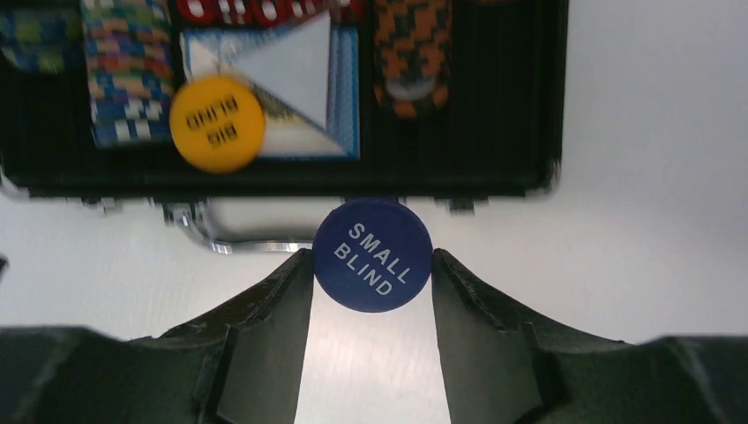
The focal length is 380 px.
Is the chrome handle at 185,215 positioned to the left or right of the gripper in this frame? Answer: Left.
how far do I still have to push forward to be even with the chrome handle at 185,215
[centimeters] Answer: 4.8 centimeters.
